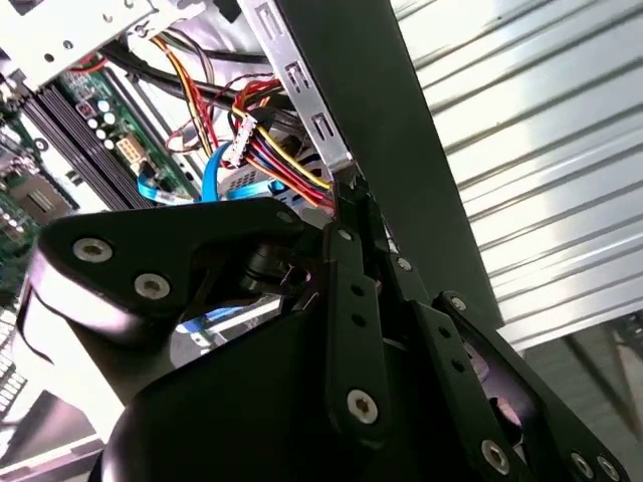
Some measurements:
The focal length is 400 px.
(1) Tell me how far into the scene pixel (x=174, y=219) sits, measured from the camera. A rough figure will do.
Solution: 0.09 m
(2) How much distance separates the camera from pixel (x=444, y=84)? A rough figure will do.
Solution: 0.32 m
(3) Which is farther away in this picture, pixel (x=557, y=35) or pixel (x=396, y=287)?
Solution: pixel (x=557, y=35)
